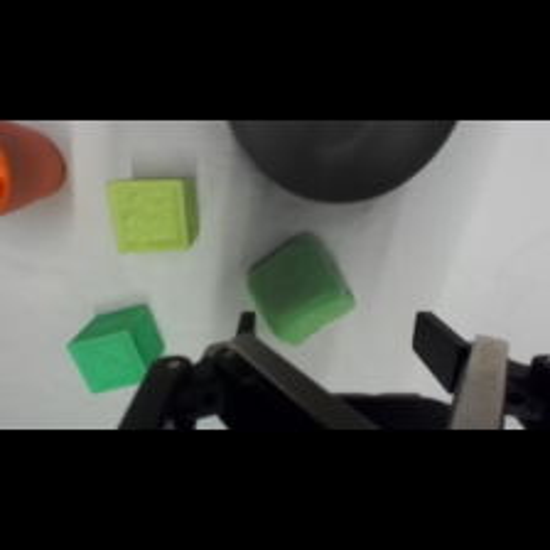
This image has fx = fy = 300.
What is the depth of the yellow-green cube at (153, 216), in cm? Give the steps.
Actual size ≈ 5.4 cm
Opposite edges: (153, 180), (153, 251)
Apparent size = 251 - 180 = 71 px
Distance from the camera = focal length * actual size / apparent size = 300 * 5.4 / 71 = 22.8 cm
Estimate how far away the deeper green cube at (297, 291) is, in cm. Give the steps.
Actual size ≈ 7.9 cm
Opposite edges: (272, 253), (320, 324)
Apparent size = sqrt((320 - 272)^2 + (324 - 253)^2) = 86 px
Distance from the camera = focal length * actual size / apparent size = 300 * 7.9 / 86 = 27.6 cm
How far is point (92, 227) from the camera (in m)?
0.273
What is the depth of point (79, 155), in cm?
25.3
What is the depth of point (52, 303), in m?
0.294
